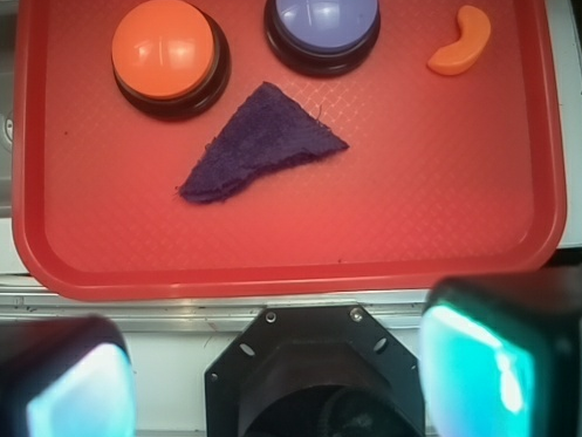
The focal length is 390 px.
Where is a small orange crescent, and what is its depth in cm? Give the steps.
Pixel: (461, 42)
Opposite edges: (444, 75), (482, 11)
Apparent size = sqrt((482 - 444)^2 + (75 - 11)^2) = 74 px
True size: about 5.8 cm
Depth = focal length * true size / apparent size = 390 * 5.8 / 74 = 30.6 cm
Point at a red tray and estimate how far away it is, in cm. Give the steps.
Pixel: (276, 277)
Opposite edges: (14, 107), (556, 107)
Apparent size = 556 - 14 = 542 px
True size: about 40.7 cm
Depth = focal length * true size / apparent size = 390 * 40.7 / 542 = 29.3 cm
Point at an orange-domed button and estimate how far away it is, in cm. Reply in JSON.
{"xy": [166, 53], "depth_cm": 25.2}
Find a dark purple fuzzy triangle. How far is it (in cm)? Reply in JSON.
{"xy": [258, 143], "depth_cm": 26.7}
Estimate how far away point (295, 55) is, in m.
0.277
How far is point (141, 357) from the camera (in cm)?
27.6
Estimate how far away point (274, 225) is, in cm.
28.4
